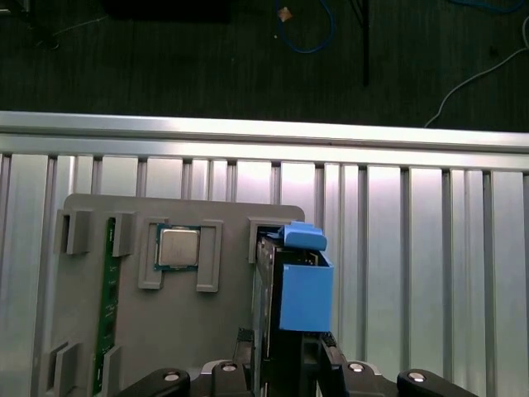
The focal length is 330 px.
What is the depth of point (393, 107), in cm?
115.1
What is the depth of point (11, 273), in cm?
27.4
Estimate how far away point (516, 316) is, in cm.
29.2
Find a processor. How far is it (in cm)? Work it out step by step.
Position in the image: (176, 246)
Opposite edges: (176, 271), (178, 226)
Span in the image = √((178 - 176)² + (271 - 226)²) = 45 px
Physical span ≈ 3.7 cm
Depth = focal length × physical span / span in the image = 330 × 3.7 / 45 = 27.1 cm
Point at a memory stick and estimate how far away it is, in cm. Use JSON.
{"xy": [107, 315], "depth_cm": 25.2}
